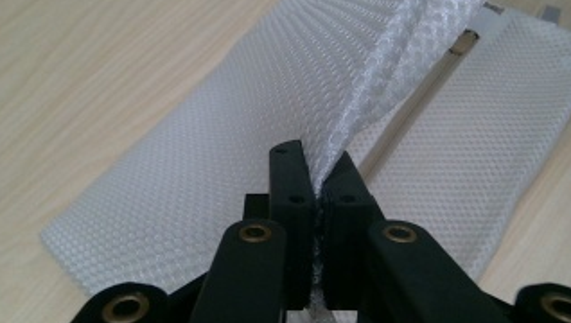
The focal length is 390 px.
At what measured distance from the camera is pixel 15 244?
0.22 m

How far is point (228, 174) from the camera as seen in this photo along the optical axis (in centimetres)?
20.6

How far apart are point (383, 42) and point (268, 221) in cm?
7.6

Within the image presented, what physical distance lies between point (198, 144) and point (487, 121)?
0.18 metres

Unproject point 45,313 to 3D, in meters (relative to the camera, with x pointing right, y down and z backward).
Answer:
(-0.129, 0.082, -0.204)

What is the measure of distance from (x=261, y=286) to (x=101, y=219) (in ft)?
0.58

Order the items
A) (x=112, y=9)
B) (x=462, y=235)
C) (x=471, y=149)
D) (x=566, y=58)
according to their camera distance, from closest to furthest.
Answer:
(x=462, y=235) → (x=471, y=149) → (x=566, y=58) → (x=112, y=9)

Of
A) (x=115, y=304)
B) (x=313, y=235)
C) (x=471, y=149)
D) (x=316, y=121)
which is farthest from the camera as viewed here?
(x=471, y=149)

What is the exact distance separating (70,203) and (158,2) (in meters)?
0.17

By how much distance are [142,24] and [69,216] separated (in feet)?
0.50

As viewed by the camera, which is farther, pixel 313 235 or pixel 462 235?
pixel 462 235

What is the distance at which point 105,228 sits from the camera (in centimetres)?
20.6

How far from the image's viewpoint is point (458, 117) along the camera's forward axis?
0.811 ft

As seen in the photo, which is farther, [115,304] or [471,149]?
[471,149]

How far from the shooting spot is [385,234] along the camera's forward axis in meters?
0.08

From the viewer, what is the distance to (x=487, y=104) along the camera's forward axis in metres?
0.25

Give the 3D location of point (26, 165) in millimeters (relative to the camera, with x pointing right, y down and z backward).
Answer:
(-165, 3, -243)

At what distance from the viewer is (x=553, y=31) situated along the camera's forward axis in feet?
0.91

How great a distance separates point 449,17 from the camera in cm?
12.9

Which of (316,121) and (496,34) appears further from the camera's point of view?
(496,34)

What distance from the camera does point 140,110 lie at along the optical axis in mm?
259

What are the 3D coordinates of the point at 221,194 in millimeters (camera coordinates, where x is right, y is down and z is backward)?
(-33, 17, -199)
